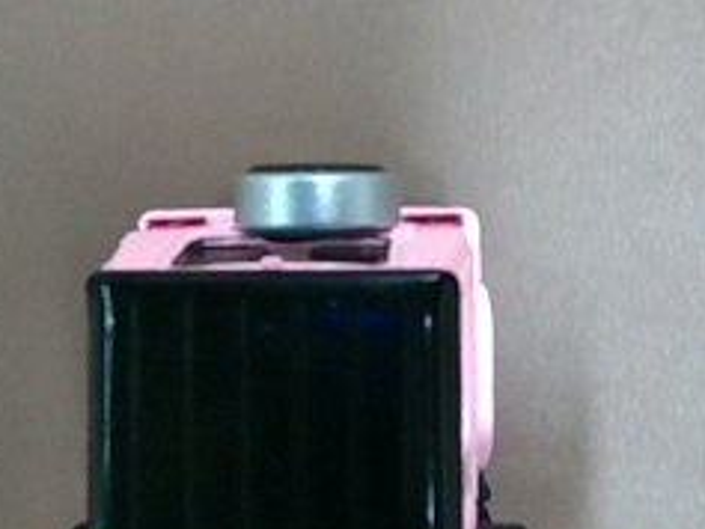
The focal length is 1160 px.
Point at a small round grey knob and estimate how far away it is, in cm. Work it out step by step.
Location: (316, 197)
Opposite edges: (236, 200), (400, 200)
Apparent span = 400 - 236 = 164 px
Real span ~ 2.0 cm
Distance = focal length * real span / apparent span = 1160 * 2.0 / 164 = 14.1 cm
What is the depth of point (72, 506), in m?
0.178
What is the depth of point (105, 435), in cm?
12.7
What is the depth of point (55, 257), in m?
0.179
